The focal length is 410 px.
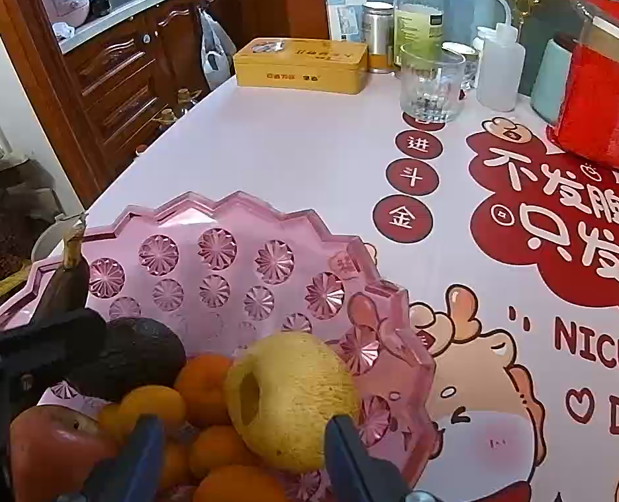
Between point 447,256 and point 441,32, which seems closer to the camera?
point 447,256

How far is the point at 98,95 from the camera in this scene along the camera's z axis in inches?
46.01

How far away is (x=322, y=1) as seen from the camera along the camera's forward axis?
590 millimetres

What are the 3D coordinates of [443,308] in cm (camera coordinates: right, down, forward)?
(10.4, 4.1, 29.6)

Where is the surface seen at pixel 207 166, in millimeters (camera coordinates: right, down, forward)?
(-108, -95, 427)

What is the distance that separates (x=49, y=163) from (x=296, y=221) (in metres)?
1.210

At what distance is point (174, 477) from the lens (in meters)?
0.181

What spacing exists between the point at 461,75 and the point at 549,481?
1.469 feet

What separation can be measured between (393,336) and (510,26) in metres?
0.499

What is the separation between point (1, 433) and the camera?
2.06 inches

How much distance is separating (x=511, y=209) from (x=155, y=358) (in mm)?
354

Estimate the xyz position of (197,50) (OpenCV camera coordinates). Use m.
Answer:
(-0.462, -0.932, 1.636)

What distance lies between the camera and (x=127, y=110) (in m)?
1.319

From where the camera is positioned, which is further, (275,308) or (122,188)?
(122,188)

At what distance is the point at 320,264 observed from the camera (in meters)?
0.254

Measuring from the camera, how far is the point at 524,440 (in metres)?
0.223

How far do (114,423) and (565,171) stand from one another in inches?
21.26

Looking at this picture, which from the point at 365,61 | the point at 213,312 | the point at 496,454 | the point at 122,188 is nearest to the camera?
the point at 496,454

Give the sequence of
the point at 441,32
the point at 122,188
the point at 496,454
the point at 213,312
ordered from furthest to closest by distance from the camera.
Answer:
1. the point at 441,32
2. the point at 122,188
3. the point at 213,312
4. the point at 496,454

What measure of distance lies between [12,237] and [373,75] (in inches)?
45.51

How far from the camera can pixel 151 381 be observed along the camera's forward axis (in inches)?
8.42

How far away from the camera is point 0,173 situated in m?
1.038

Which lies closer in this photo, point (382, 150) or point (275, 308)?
point (275, 308)
